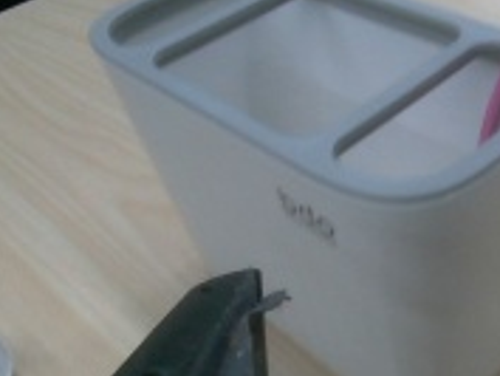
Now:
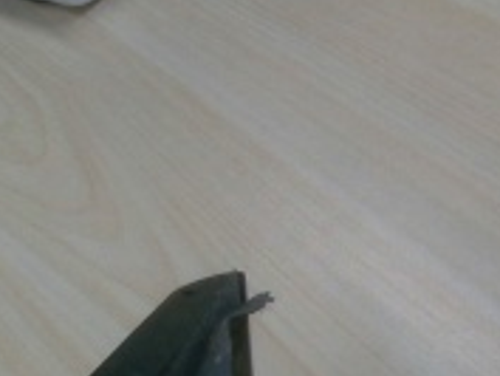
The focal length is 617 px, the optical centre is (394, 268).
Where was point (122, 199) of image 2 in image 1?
out of view
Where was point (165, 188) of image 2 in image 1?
out of view
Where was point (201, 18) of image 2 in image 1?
out of view
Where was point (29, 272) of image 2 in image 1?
out of view
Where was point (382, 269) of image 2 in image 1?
out of view
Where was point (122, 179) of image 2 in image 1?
out of view
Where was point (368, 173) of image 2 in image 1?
out of view
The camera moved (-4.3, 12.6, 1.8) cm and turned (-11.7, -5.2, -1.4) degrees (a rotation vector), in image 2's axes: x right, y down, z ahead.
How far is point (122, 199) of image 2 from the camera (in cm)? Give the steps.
Same point in image 1: out of view, so can't triangulate
Depth ≈ 17.6 cm
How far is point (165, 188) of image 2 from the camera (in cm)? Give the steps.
Same point in image 1: out of view, so can't triangulate
Depth ≈ 17.6 cm
